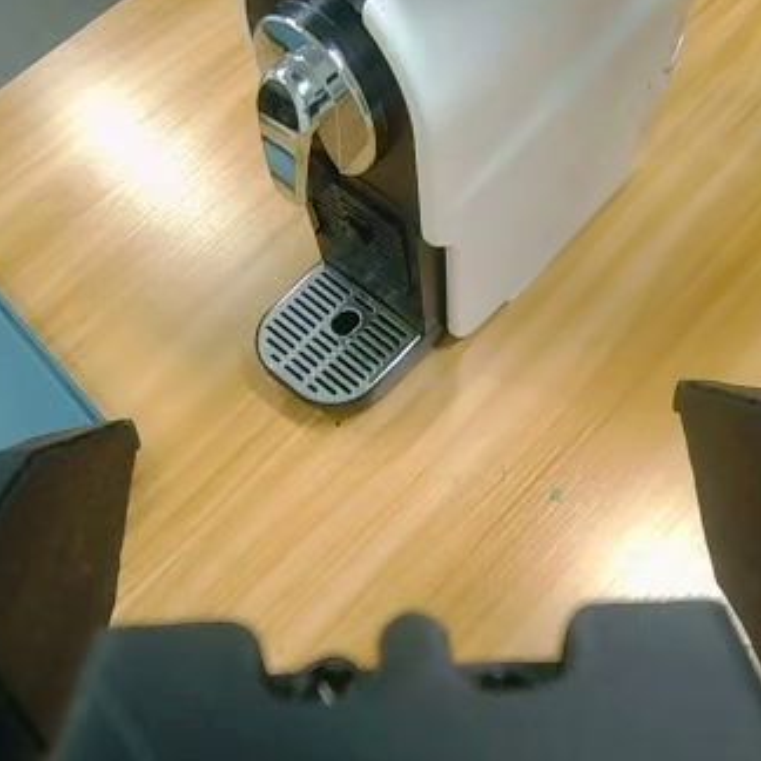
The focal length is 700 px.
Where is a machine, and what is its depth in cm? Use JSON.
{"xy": [463, 27], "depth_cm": 24.9}
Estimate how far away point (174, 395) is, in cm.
42.8
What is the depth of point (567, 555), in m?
0.38
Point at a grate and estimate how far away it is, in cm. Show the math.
Pixel: (332, 344)
Edges: (294, 392), (370, 293)
Span in pixels = √((370 - 294)² + (392 - 293)²) = 125 px
Real span ≈ 7.6 cm
Distance from the camera = focal length · real span / span in pixels = 700 · 7.6 / 125 = 42.6 cm
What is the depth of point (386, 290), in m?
0.39
